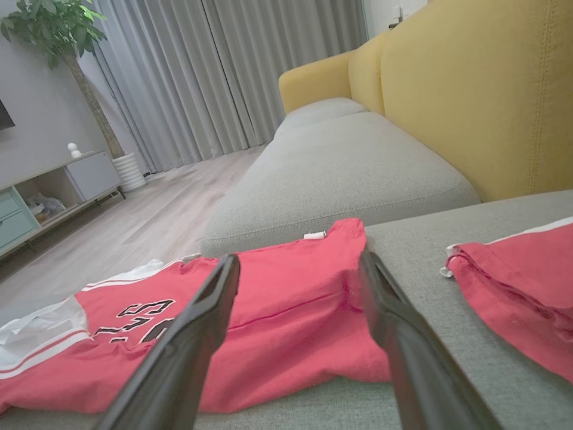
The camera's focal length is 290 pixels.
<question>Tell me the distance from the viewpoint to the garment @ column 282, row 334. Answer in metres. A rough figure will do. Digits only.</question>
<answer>0.2</answer>
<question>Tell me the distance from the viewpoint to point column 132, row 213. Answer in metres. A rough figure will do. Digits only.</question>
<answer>2.3</answer>
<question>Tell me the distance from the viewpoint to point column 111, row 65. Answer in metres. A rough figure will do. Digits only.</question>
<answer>3.5</answer>
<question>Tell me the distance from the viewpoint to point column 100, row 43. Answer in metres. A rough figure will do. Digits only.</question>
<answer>3.4</answer>
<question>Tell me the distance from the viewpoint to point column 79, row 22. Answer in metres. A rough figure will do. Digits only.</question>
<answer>2.6</answer>
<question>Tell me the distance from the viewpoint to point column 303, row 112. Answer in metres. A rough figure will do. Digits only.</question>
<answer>2.1</answer>
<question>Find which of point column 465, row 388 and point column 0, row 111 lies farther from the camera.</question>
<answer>point column 0, row 111</answer>
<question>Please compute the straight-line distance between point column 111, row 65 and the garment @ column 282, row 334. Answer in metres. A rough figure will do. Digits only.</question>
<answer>4.2</answer>
